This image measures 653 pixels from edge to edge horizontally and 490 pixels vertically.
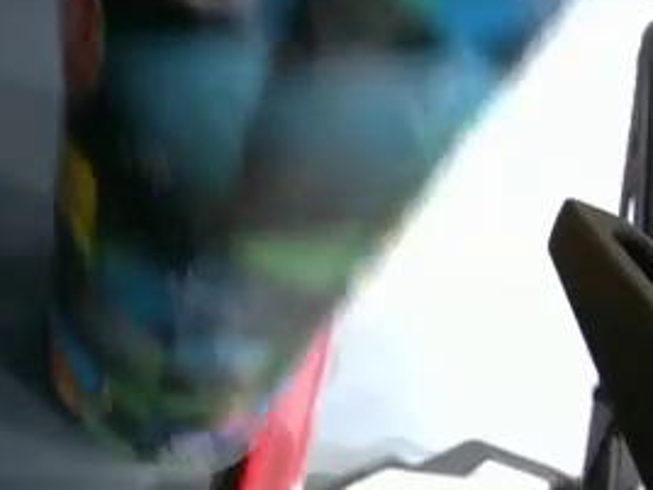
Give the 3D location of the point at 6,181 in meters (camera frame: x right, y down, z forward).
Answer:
(-0.102, -0.020, 0.244)

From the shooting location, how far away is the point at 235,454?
8.28 inches

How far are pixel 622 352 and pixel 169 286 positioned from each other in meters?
0.065

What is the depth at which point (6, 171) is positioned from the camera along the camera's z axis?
0.246m

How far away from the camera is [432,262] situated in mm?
1270

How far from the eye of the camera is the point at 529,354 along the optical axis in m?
1.275

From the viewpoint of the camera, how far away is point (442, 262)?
1.270 metres

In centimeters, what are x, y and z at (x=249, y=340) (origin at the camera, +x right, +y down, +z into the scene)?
(-1.4, 1.7, 13.9)

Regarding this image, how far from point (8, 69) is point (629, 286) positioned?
224 mm

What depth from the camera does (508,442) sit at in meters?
1.284

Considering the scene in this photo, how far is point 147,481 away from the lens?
0.689 feet

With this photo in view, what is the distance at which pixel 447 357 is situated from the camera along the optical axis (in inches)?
51.01

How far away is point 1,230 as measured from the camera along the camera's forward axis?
235mm

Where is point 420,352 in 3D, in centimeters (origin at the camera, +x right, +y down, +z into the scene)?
(14.2, 17.1, 130.3)
